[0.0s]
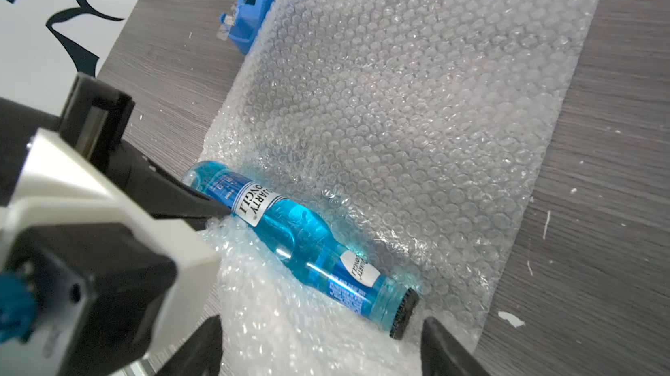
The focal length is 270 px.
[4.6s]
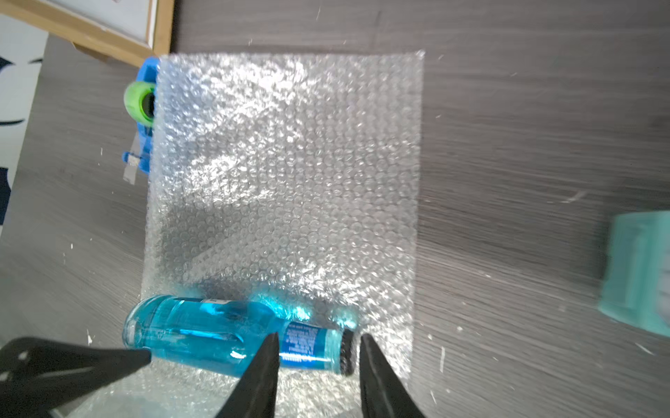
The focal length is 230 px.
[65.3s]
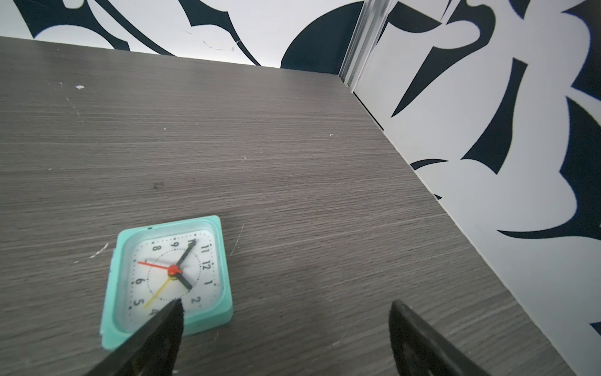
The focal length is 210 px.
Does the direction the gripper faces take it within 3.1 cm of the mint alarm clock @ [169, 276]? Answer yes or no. No.
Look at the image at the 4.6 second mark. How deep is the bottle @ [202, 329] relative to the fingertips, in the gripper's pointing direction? 7.1 cm.
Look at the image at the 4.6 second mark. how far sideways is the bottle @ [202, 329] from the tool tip Left by 10.4 cm.
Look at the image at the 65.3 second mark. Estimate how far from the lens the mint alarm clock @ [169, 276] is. 12.2 cm.
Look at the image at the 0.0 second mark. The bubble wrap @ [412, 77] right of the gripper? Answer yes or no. Yes.
